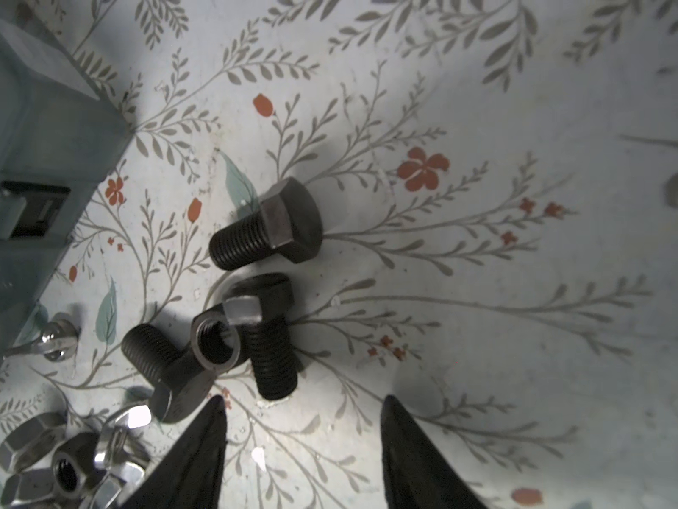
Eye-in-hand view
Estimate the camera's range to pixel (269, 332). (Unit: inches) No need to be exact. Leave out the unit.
4
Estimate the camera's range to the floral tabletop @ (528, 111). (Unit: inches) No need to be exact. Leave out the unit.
4
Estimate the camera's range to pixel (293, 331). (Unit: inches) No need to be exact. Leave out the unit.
4
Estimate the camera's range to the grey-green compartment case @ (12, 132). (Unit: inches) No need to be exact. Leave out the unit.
3
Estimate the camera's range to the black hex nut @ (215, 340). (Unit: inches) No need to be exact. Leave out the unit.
4
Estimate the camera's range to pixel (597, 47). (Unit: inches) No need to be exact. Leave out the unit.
3
